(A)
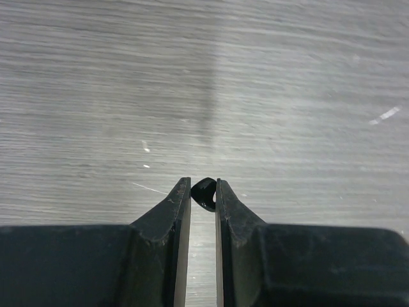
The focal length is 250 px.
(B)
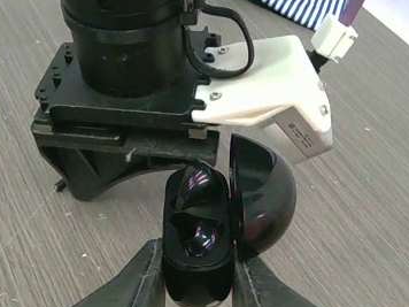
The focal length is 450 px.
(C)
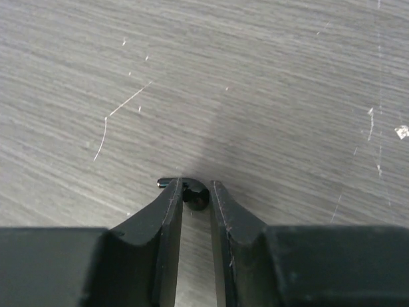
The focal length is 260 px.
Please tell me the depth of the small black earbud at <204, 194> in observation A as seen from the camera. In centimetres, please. 14.4 centimeters.
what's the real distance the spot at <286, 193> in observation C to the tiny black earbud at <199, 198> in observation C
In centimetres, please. 4.8 centimeters.
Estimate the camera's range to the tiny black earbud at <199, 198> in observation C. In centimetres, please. 14.6 centimeters.
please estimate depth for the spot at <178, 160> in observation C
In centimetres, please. 15.6 centimeters.
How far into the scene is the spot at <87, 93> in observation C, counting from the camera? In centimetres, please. 17.0 centimeters.
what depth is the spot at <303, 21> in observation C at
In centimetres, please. 15.6 centimeters.
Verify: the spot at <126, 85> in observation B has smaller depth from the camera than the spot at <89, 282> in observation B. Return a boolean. True
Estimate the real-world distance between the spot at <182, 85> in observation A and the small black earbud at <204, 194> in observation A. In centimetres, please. 7.5 centimeters.
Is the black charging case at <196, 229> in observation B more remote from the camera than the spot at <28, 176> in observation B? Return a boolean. False
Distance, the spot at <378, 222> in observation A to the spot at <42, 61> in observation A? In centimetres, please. 31.9 centimeters.
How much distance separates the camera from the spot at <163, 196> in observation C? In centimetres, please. 11.4 centimeters.
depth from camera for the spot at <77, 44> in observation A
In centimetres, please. 15.1 centimeters.
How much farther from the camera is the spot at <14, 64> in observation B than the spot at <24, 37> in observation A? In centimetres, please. 25.3 centimeters.
